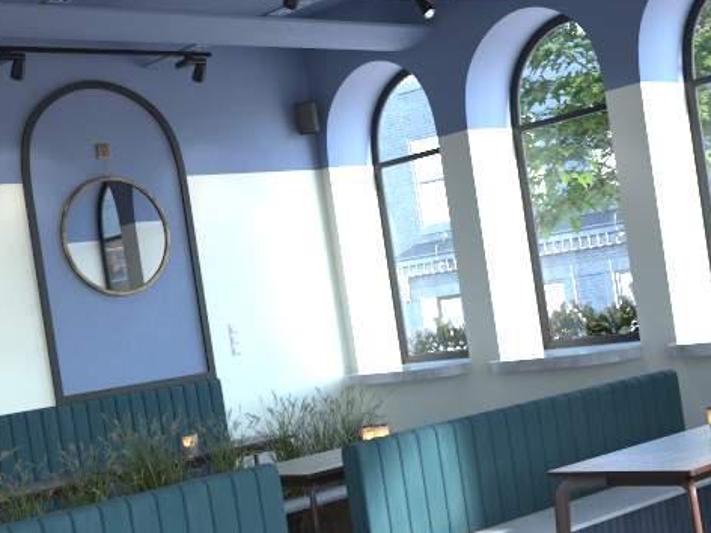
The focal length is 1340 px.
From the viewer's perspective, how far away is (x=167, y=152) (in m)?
10.1

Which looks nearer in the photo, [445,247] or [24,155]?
[24,155]

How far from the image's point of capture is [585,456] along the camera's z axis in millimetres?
6313

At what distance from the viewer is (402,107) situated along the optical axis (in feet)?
35.8

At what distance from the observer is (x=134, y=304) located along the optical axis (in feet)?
32.0

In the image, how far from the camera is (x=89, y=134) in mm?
9716

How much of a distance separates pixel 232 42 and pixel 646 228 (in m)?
3.01

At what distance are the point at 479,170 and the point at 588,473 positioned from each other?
4.95 m

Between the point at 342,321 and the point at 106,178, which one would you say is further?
the point at 342,321

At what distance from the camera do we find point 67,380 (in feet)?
30.7

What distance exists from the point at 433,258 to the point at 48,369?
320 centimetres

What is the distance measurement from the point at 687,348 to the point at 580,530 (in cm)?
266

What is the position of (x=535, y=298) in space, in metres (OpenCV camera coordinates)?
(1.35, 0.24, 9.95)

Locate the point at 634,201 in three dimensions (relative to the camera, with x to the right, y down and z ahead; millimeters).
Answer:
(1815, -428, 8589)

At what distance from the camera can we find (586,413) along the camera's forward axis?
6364mm

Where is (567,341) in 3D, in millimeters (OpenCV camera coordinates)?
(1563, 549, 9766)

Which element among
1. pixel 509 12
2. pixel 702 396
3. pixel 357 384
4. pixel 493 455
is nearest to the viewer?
pixel 493 455

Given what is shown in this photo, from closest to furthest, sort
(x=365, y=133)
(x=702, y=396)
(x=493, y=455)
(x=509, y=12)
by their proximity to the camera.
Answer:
(x=493, y=455) → (x=702, y=396) → (x=509, y=12) → (x=365, y=133)

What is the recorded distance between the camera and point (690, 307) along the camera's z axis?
8558mm

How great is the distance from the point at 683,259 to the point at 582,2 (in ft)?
5.98

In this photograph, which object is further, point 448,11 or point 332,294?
point 332,294

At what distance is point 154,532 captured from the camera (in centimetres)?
480

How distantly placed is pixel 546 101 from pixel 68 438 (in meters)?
4.13
